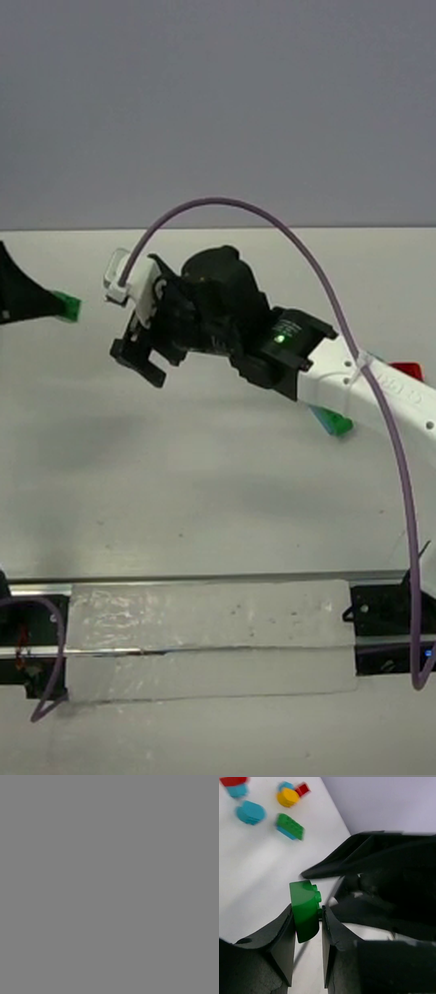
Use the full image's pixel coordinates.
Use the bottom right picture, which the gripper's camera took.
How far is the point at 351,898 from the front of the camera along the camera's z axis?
0.618 feet

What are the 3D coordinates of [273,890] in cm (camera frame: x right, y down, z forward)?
(-13.9, 1.3, 44.6)

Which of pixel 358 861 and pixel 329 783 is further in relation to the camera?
pixel 329 783

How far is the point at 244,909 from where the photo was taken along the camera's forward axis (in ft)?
1.235

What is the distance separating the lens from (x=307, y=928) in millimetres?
127

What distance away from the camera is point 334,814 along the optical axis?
74.7 cm

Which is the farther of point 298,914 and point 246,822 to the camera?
point 246,822

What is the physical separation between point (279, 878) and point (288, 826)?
0.145 m

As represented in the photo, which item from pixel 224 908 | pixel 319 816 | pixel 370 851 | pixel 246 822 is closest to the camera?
pixel 370 851

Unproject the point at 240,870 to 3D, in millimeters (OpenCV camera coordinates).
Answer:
(-194, -33, 384)

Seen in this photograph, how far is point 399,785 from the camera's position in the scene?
67.2 cm

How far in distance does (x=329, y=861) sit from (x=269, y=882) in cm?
31.0

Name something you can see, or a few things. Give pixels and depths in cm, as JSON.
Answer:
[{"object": "green rounded lego", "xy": [304, 899], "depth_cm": 12.5}]

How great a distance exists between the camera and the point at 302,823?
57.6 centimetres

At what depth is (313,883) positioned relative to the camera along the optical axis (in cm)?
56.9

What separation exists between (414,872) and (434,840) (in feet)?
0.124

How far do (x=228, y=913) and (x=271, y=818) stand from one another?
0.276 m

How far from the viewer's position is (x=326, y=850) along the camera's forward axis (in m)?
0.661
